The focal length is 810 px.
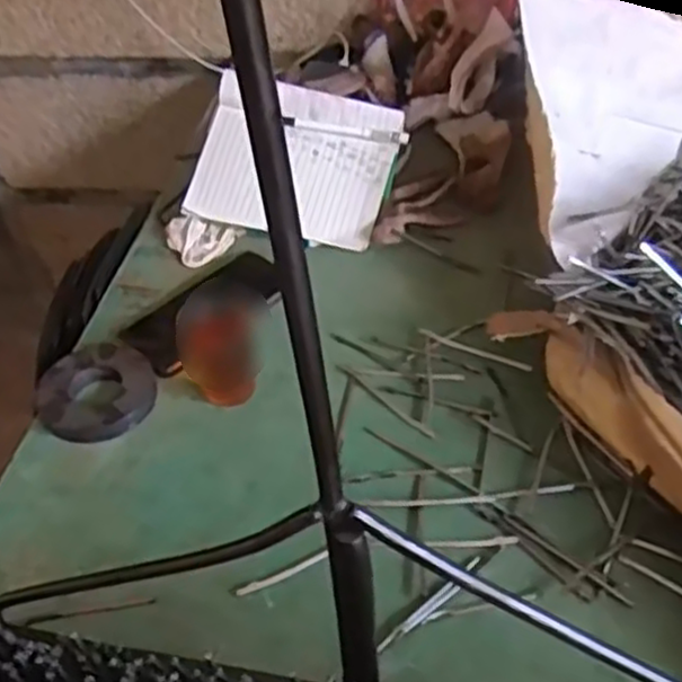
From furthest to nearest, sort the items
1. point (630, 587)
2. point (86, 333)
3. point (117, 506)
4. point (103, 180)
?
point (103, 180), point (86, 333), point (117, 506), point (630, 587)

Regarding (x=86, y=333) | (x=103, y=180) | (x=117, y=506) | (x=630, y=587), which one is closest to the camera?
(x=630, y=587)

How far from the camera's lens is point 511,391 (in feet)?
2.19

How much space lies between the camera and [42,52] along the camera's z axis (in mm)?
1241

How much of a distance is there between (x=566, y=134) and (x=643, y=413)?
38.2 centimetres

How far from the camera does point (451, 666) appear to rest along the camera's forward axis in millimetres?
502

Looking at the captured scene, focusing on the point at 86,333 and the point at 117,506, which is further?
the point at 86,333

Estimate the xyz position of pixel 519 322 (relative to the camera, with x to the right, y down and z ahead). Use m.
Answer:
(0.150, -0.015, 0.682)

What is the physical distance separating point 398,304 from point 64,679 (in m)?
0.45

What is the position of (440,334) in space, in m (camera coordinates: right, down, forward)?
(0.089, -0.006, 0.723)

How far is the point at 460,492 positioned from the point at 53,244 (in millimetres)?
1132

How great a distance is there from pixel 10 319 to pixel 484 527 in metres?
1.36

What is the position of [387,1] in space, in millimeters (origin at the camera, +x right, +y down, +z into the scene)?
(59, -435, 1052)

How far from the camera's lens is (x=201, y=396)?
0.70 metres

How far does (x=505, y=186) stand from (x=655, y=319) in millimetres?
339

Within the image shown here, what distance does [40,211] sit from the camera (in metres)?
1.45

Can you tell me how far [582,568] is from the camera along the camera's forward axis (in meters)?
0.54

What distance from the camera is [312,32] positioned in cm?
111.7

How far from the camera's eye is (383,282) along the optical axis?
2.547ft

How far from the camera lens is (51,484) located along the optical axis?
636 millimetres

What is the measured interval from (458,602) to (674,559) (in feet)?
0.51

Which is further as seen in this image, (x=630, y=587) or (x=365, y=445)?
(x=365, y=445)

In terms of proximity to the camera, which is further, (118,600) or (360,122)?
(360,122)
